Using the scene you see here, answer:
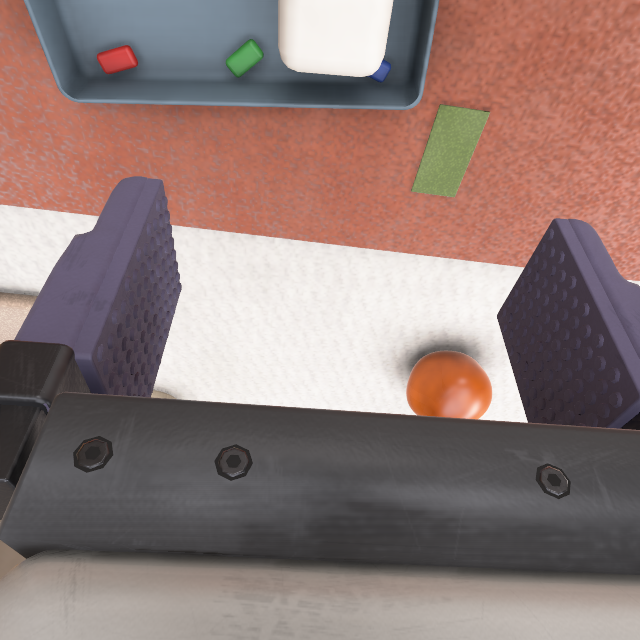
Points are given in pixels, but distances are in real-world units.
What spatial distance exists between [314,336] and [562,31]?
0.342 metres

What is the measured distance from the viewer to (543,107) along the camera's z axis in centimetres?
32.7

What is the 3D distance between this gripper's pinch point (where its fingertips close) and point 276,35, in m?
0.229

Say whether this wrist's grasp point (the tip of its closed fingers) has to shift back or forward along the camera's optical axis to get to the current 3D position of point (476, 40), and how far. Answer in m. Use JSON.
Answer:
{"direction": "forward", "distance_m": 0.166}

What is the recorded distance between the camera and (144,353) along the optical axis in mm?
108

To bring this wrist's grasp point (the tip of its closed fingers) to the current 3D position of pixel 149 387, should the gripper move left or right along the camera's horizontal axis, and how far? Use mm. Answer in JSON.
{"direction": "left", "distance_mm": 49}

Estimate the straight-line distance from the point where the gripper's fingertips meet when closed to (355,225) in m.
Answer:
0.283

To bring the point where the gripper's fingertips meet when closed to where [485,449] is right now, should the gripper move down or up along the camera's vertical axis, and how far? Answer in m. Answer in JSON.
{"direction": "down", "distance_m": 0.036}

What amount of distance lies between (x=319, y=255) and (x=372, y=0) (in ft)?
0.821

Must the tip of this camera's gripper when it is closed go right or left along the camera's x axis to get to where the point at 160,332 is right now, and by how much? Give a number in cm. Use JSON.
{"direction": "left", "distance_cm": 4.8}

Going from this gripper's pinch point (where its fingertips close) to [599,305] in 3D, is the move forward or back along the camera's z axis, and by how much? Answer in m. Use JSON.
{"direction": "back", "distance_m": 0.030}

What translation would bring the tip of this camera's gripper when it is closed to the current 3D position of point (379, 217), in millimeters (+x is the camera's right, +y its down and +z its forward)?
(41, -68, 269)

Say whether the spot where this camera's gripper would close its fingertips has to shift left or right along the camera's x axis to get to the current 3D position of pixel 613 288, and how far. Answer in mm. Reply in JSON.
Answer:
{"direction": "right", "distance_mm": 54}

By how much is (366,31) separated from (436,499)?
0.209 m

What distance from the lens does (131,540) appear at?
5.5cm

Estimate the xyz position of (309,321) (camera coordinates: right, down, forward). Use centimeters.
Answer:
(-1.1, 0.2, 50.8)

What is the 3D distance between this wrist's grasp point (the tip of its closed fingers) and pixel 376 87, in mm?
224

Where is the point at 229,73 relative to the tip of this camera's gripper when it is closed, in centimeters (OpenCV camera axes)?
(-6.7, -14.2, 18.0)

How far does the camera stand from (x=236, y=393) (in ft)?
2.028

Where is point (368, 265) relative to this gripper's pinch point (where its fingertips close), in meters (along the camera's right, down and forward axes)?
(0.037, -0.033, 0.316)
